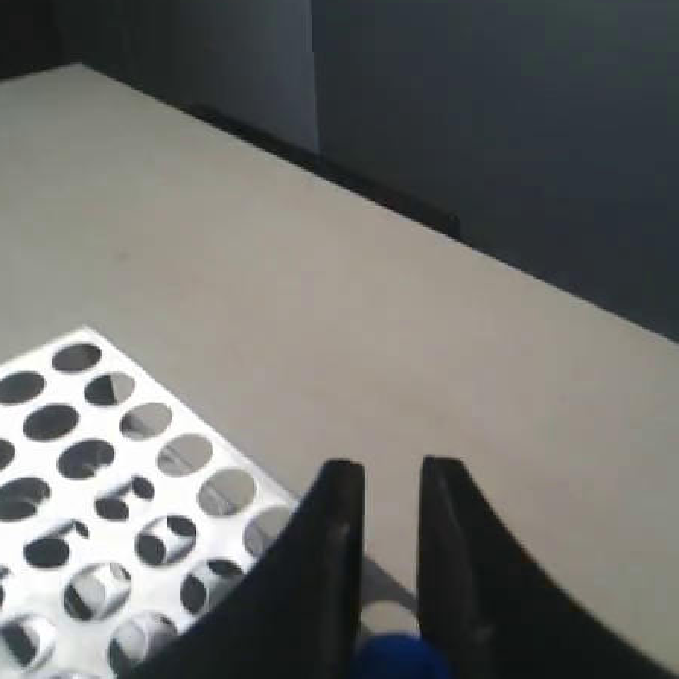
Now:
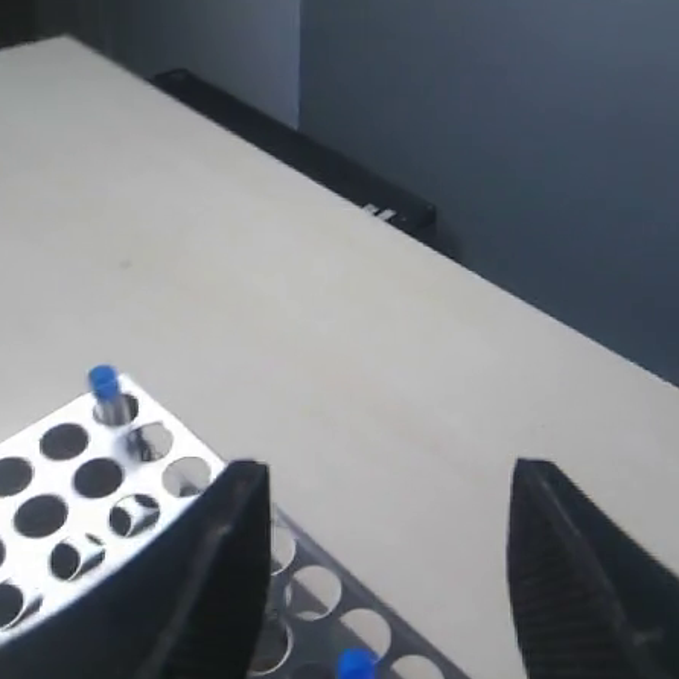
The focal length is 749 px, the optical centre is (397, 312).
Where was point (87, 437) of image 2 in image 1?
[43, 383]
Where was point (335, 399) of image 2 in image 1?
[332, 374]
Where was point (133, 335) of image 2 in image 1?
[125, 320]
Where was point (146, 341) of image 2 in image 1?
[138, 325]
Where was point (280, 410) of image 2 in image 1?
[273, 386]
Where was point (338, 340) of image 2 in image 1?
[338, 319]
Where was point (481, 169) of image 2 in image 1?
[499, 174]
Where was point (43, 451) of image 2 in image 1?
out of view
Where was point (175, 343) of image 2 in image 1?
[168, 326]
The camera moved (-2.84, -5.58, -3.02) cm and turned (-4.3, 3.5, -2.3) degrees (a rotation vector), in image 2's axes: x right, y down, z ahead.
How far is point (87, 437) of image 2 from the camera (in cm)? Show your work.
Match in image 1: (43, 383)
Lens distortion: small
Corrected for the turn = (43, 383) rotated by (4.3, -3.5, 2.3) degrees = (-15, 312)
Parallax in y = 312 - 437 = -125 px
Pixels from centre = 312 - 312 = 0 px
Depth = (focal length · move down - pixels from centre · move ahead) / parallax = (749 · (-5.58) - 0 · (-3.02)) / (-125) = (-4179.42 - 0) / (-125) = -4179.42 / (-125) = 33.4 cm
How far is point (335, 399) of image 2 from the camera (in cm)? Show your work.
Match in image 1: (332, 374)
Lens distortion: small
Corrected for the turn = (332, 374) rotated by (4.3, -3.5, 2.3) degrees = (285, 314)
Parallax in y = 314 - 399 = -85 px
Pixels from centre = 314 - 312 = 2 px
Depth = (focal length · move down - pixels from centre · move ahead) / parallax = (749 · (-5.58) - 2 · (-3.02)) / (-85) = (-4179.42 - (-6.04)) / (-85) = -4173.38 / (-85) = 49.1 cm
